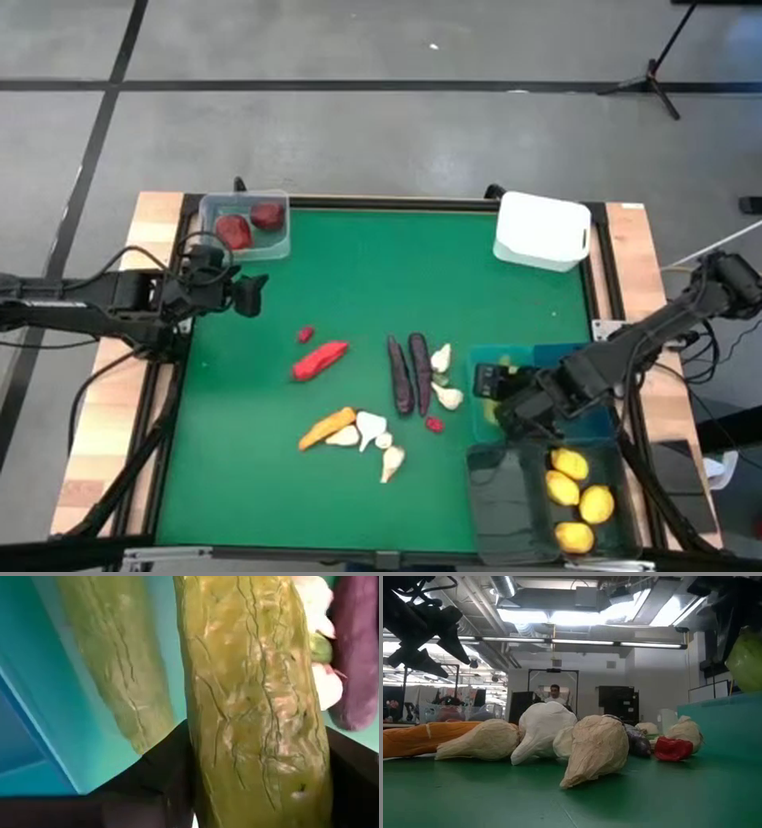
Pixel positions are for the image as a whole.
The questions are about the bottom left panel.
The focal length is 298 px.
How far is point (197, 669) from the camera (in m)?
0.079
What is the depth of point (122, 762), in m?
0.236
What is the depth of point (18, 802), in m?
0.035
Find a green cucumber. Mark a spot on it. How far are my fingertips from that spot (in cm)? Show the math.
Where the fingertips would meet: at (245, 736), depth ≈ 10.9 cm
Green cucumber: at (254, 677), depth ≈ 7.7 cm
Forward = object depth - fingertip depth = 7.7 - 10.9 = -3.2 cm
Right of the fingertips ≈ -0.1 cm
Down from the fingertips ≈ -2.1 cm
Total distance = sqrt(forward^2 + right^2 + down^2) = sqrt((-3.2)^2 + (-0.1)^2 + (-2.1)^2) = 3.8 cm
